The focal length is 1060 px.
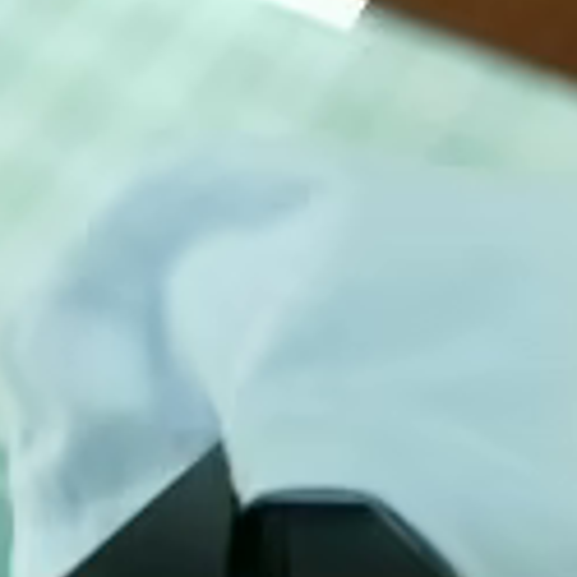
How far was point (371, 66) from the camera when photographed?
663 mm

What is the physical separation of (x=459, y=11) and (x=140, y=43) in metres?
0.21

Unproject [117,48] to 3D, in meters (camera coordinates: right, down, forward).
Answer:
(-0.114, -0.161, 0.699)

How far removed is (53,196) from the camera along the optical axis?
26.11 inches

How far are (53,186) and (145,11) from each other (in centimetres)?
14.0

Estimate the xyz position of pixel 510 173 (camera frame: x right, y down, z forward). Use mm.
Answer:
(128, -67, 617)

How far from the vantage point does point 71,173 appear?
0.67 meters

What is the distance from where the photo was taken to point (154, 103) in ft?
2.22

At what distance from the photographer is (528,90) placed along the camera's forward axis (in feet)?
2.09

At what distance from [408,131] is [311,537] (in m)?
0.52

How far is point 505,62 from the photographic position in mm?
646

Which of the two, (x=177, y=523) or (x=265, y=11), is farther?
(x=265, y=11)

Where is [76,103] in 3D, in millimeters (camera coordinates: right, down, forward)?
(-139, -121, 686)

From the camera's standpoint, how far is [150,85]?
0.68 metres

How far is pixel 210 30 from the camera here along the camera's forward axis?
0.69 m

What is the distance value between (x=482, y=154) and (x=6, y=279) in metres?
0.30

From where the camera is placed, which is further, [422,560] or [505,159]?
[505,159]

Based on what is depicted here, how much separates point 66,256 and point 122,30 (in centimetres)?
16.9

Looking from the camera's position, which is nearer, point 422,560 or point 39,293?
point 422,560

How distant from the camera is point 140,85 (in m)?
0.69

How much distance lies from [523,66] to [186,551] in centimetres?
55.2
